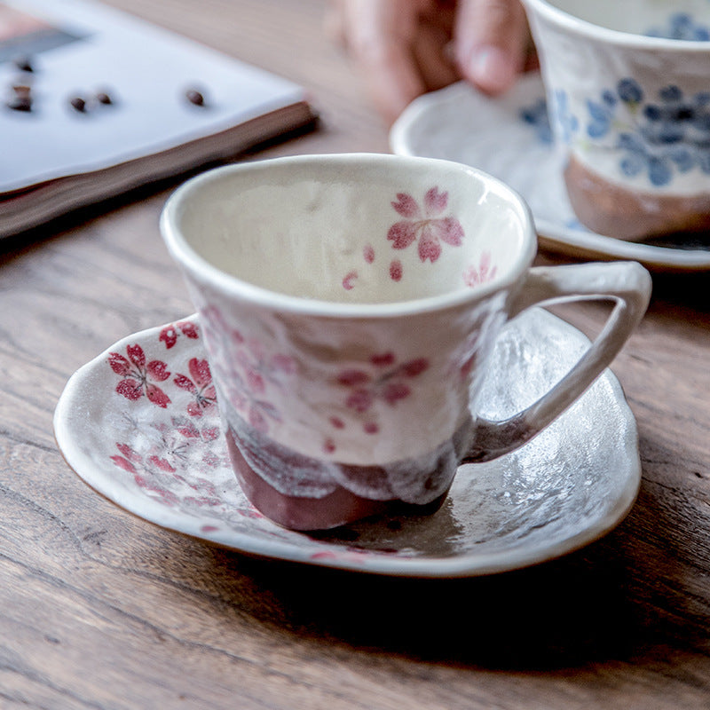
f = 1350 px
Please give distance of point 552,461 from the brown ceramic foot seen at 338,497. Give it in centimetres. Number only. 6.5
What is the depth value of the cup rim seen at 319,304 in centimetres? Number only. 29.1
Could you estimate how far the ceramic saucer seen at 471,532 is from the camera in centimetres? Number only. 33.9
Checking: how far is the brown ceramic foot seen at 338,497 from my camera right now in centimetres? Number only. 32.7
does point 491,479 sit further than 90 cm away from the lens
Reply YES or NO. NO
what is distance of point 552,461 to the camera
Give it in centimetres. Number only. 35.9
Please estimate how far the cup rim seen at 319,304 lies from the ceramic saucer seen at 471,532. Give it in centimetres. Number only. 8.2
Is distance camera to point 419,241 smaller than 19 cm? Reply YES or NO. NO
